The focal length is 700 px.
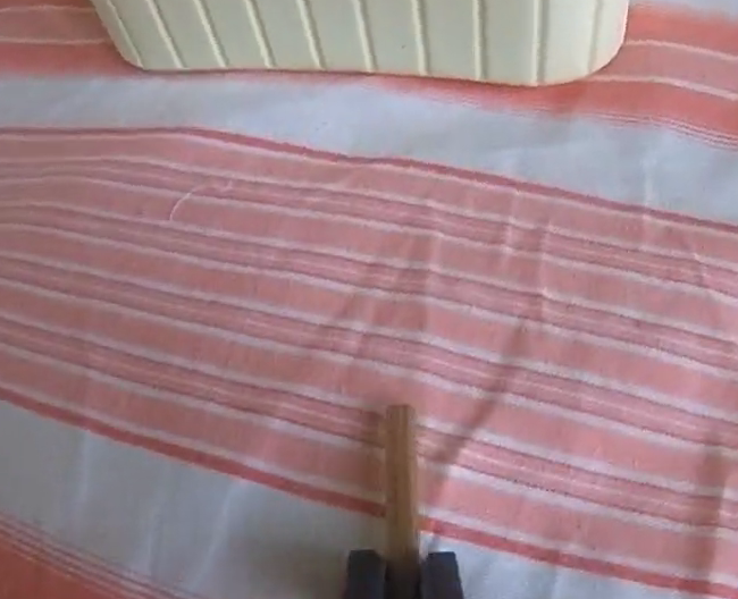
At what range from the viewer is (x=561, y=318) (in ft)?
0.474

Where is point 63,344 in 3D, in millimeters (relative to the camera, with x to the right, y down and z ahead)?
(-75, 9, 159)

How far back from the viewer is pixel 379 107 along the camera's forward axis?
18.3cm

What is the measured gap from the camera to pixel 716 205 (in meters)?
0.153

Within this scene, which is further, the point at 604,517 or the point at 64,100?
the point at 64,100

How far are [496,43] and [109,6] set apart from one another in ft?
0.368

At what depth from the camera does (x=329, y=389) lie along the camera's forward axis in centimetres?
14.4

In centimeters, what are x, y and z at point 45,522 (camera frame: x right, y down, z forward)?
(-7.2, 4.7, 13.7)

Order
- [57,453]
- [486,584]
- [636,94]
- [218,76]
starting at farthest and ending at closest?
1. [218,76]
2. [636,94]
3. [57,453]
4. [486,584]

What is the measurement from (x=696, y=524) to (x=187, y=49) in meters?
0.183

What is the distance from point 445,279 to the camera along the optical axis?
0.153 m

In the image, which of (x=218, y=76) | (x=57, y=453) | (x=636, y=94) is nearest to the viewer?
(x=57, y=453)

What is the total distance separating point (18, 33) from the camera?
23.6cm

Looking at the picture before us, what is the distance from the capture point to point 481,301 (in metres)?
0.149

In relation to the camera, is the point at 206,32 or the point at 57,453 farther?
the point at 206,32

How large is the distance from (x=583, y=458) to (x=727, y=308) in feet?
0.161

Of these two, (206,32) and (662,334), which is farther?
(206,32)

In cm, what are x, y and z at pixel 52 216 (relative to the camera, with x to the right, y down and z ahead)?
(-8.8, -2.5, 18.1)

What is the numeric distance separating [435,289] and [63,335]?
0.091m

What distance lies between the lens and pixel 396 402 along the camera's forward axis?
0.460 ft

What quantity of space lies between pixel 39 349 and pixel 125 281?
2.8 centimetres

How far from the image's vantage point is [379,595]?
10.1 centimetres
